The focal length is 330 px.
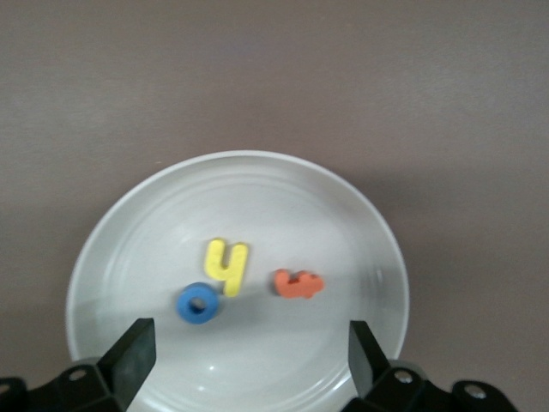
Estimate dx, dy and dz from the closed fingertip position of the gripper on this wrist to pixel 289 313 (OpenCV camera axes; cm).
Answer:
(1.9, 1.1, 5.6)

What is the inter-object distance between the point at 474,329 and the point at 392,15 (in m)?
0.225

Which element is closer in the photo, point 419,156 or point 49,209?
point 49,209

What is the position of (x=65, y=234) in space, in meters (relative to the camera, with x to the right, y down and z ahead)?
(-0.128, 0.017, 0.199)

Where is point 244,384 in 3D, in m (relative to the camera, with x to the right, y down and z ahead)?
(-0.022, 0.120, 0.224)

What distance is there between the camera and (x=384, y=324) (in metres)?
0.213

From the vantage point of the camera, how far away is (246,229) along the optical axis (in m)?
0.206

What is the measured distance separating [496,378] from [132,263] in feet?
0.914

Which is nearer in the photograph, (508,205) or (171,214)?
(171,214)

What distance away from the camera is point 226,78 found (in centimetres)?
19.6

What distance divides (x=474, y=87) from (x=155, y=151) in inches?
8.17

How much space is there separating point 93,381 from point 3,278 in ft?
0.475

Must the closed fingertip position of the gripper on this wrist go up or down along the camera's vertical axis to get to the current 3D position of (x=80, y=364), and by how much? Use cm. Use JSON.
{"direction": "down", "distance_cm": 2.3}

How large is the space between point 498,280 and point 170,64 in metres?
0.266

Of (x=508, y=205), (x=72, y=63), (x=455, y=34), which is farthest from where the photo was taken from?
(x=508, y=205)

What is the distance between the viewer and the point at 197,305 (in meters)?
0.210

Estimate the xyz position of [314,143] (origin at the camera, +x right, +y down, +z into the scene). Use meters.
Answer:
(0.024, -0.040, 0.208)

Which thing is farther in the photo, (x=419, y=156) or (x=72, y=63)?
(x=419, y=156)

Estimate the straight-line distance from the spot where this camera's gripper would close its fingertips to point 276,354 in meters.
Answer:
0.072

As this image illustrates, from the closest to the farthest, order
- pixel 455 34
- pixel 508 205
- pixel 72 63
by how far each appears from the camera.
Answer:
1. pixel 72 63
2. pixel 455 34
3. pixel 508 205

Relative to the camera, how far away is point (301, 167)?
0.185m

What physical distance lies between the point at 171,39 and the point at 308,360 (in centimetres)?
22.0

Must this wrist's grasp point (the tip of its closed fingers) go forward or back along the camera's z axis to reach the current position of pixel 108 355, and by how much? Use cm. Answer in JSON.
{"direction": "back", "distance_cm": 4.7}

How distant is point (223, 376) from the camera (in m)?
0.221

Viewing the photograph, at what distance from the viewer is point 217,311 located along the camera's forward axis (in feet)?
0.700

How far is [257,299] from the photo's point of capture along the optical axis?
21.5 cm

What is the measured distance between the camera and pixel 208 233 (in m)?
0.204
